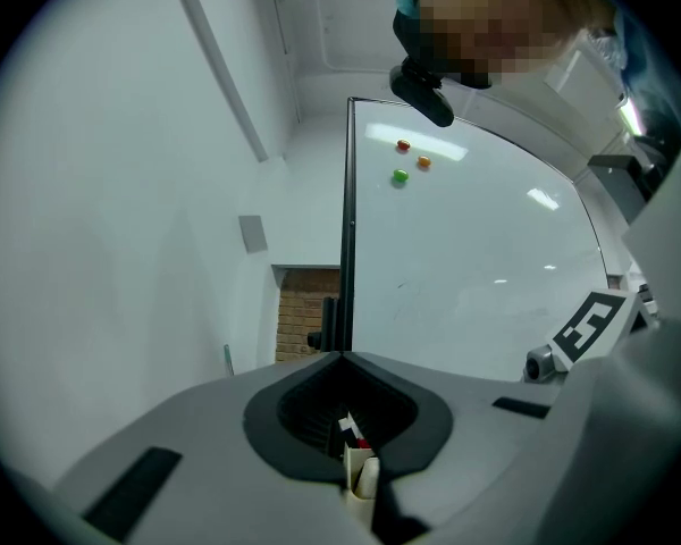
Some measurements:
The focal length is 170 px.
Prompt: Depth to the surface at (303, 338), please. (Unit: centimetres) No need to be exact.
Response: 102

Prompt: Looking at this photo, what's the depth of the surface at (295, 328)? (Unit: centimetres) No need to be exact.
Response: 103

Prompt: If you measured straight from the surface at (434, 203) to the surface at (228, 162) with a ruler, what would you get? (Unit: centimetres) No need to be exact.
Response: 96

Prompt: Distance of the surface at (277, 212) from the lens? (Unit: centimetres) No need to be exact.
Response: 101

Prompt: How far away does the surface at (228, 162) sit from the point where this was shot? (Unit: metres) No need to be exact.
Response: 0.69

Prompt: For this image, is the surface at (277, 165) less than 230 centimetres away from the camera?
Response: yes

